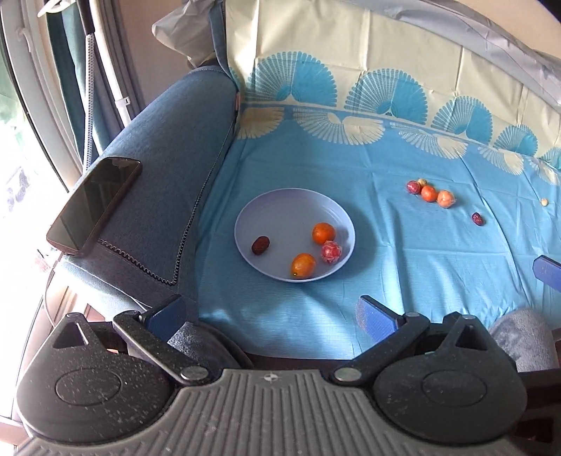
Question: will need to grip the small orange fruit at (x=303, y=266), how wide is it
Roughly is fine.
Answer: 3 centimeters

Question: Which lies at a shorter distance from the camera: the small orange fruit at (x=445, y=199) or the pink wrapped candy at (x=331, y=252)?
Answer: The pink wrapped candy

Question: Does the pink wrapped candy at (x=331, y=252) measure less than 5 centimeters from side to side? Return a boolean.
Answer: True

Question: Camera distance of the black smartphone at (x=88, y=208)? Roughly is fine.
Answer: 26 centimeters

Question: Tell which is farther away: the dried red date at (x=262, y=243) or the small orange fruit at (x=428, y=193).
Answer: The small orange fruit

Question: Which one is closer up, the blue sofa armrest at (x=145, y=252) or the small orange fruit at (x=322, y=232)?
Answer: The blue sofa armrest

